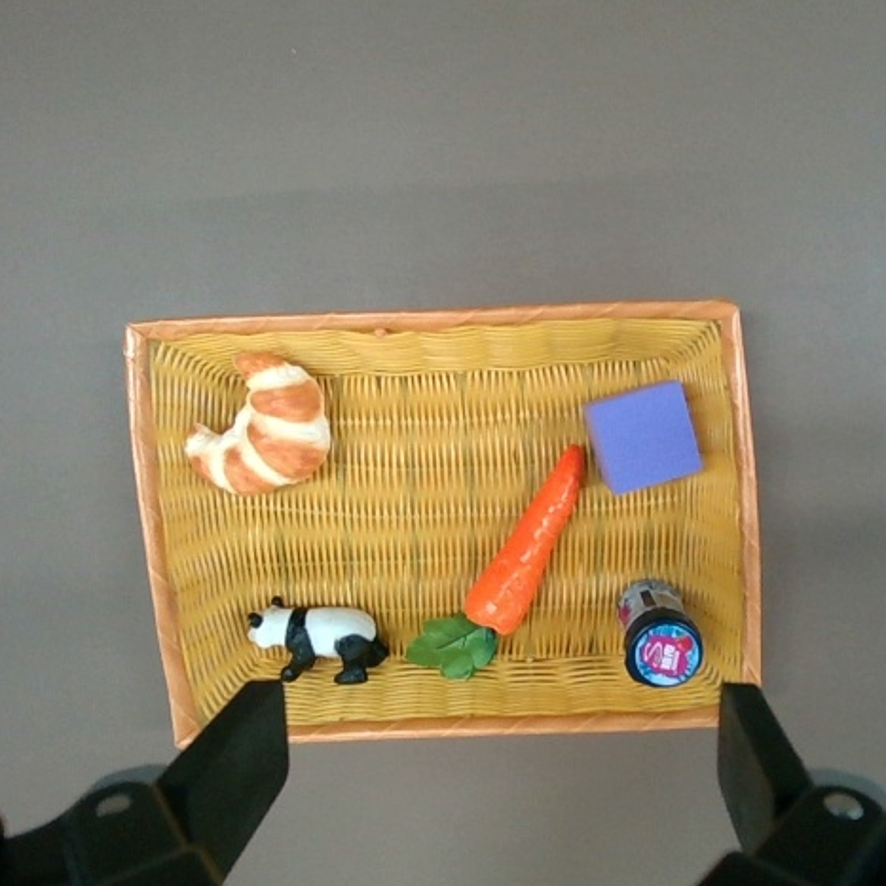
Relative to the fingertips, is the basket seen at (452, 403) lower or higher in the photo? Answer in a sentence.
In the photo, the basket seen at (452, 403) appears higher than the fingertips.
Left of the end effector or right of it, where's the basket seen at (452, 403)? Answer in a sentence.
In the photo, the basket seen at (452, 403) is found to the left of the gripper.
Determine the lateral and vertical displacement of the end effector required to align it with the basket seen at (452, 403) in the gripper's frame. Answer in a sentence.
To center the basket seen at (452, 403) on the tool axis, the gripper moves 0.060 metres to the left and 0.062 metres up.
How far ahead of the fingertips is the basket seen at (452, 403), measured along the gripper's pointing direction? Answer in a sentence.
The forward offset of the basket seen at (452, 403) from the gripper's fingertips along the gripper's axis is 0.374 metres.
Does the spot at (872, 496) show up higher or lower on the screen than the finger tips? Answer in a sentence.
In the picture, the spot at (872, 496) appears higher than the finger tips.
